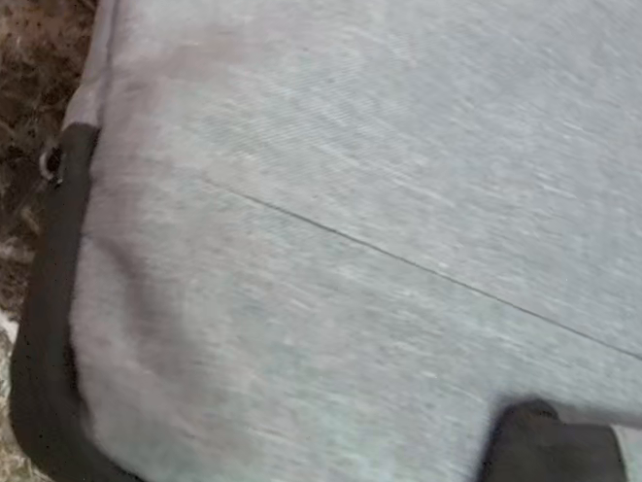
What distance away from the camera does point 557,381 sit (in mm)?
211

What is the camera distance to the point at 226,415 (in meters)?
0.141

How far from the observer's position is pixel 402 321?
0.182 meters

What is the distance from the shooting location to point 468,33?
0.241m

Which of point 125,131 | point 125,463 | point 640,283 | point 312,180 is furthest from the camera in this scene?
point 640,283

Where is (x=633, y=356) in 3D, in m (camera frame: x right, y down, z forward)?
(0.082, 0.031, 0.236)

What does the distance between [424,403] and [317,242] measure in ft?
0.144

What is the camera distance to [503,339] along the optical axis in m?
0.204

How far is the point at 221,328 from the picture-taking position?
147 millimetres

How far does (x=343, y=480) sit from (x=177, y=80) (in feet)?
0.314

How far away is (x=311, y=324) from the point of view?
0.163 metres

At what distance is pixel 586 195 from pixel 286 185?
4.54 inches

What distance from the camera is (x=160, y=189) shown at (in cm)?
14.8

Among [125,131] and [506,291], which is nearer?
[125,131]

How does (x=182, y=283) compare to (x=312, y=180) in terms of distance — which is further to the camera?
(x=312, y=180)

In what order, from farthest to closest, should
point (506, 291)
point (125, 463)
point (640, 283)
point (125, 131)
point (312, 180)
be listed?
point (640, 283) → point (506, 291) → point (312, 180) → point (125, 131) → point (125, 463)

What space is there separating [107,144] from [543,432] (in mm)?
127

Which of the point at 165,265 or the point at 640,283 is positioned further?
the point at 640,283

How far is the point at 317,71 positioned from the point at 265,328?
0.246 feet

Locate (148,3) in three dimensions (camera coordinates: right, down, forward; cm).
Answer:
(-4.5, -6.0, 17.2)

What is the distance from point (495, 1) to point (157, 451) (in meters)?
0.189

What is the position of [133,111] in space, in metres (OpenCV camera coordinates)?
(-0.044, -0.030, 0.155)

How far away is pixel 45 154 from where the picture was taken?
0.662ft
